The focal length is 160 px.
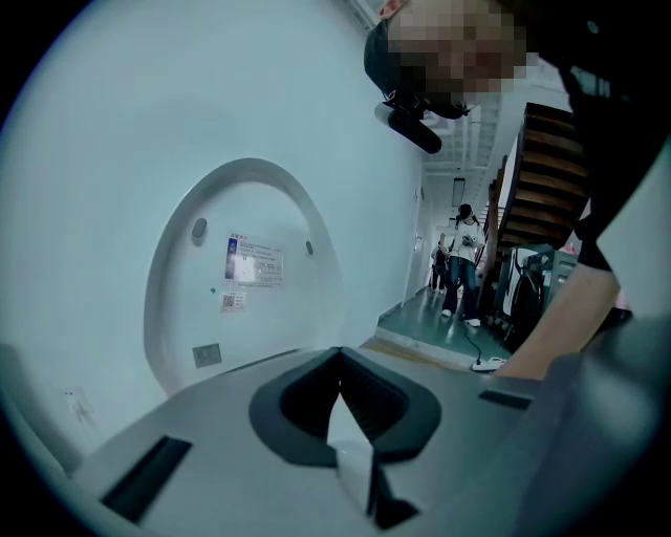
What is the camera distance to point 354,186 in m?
0.676

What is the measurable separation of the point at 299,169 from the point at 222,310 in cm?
42.2

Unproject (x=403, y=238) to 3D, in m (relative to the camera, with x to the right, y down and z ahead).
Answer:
(0.668, -0.297, 1.468)

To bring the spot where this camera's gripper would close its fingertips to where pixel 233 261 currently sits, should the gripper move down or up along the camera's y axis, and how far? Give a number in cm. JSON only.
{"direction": "up", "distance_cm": 6.7}

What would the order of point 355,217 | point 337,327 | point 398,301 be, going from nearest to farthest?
1. point 337,327
2. point 355,217
3. point 398,301

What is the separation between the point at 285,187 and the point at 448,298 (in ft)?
7.486

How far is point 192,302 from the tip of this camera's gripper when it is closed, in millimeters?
264

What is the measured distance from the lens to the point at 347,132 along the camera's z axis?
1.871 feet

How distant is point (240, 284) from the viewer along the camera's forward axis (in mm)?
283

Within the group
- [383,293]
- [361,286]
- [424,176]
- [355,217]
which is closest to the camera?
[355,217]

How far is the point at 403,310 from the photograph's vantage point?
1.818 meters

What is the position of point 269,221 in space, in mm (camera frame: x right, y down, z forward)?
(-147, -107, 337)

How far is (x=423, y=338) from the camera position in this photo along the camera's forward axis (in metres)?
1.131

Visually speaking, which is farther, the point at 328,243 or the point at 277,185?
the point at 328,243

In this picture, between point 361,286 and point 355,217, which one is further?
point 361,286

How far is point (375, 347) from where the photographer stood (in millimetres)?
1122

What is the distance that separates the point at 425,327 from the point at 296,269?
58.01 inches

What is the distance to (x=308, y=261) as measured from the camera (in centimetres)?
42.3

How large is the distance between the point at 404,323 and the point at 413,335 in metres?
0.242

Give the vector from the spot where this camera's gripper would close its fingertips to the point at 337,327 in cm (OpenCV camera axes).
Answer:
(-0.2, 10.9, 31.1)

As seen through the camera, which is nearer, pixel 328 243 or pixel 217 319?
pixel 217 319

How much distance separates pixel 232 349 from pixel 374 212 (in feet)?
2.975

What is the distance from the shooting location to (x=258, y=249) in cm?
31.6

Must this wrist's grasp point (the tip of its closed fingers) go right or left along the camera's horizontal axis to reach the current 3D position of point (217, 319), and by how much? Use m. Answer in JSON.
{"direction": "left", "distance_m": 0.220}

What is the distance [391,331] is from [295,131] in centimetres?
138.7

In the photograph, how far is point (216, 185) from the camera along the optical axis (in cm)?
23.0

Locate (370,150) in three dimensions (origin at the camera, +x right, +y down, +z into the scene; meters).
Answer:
(0.198, -0.659, 0.750)
